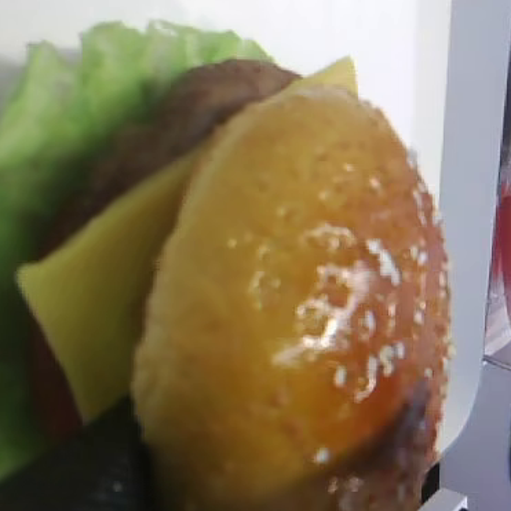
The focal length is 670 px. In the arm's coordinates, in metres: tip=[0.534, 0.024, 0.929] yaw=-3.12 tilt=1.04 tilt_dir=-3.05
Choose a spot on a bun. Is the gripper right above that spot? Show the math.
Bun: at (299, 331)
Going straight down, the gripper lands at: (354, 439)
Offset right in the picture: about -0.025 m
Offset up in the picture: about 0.031 m
Picture right, in the arm's axes = (cos(yaw), sin(yaw)) = (cos(-3.12), sin(-3.12)) = (-1.000, -0.022)
Picture up, in the arm's axes = (-sin(yaw), cos(yaw)) = (0.022, -1.000)
Move = offset right * picture right + offset up * picture up = -0.025 * (-1.000, -0.022) + 0.031 * (0.022, -1.000) = (0.026, -0.030) m
New position = tip + move = (0.534, 0.024) + (0.026, -0.030) = (0.560, -0.006) m
Length of the move = sqrt(0.026^2 + (-0.030)^2) = 0.040 m
Lined up (within 0.02 m)? 0.040 >= 0.02, so no
